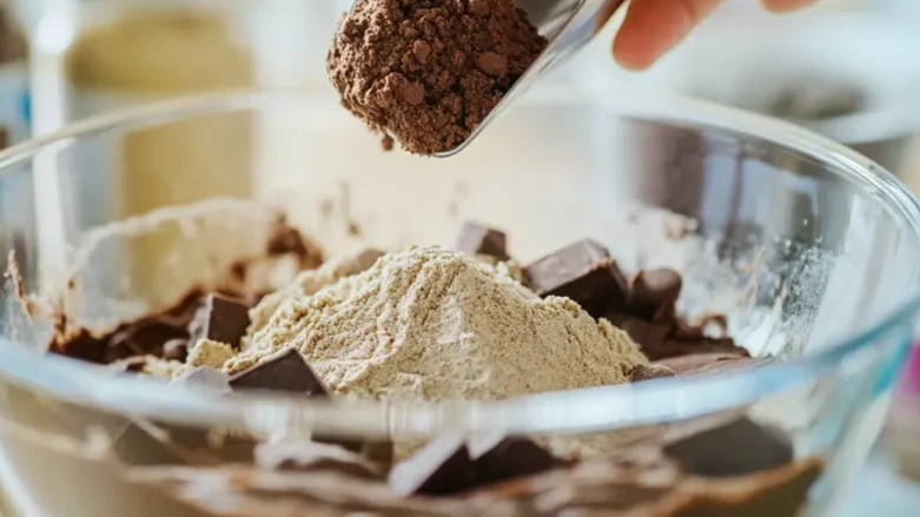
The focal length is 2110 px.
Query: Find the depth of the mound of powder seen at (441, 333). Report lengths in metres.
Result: 0.435 m
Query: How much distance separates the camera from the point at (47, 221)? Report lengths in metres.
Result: 0.488 m
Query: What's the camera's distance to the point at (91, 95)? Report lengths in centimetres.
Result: 60.3 cm
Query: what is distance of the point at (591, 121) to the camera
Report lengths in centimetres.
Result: 51.9 cm
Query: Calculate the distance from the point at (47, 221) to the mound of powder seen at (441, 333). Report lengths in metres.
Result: 0.105 m
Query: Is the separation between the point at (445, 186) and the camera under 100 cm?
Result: Yep
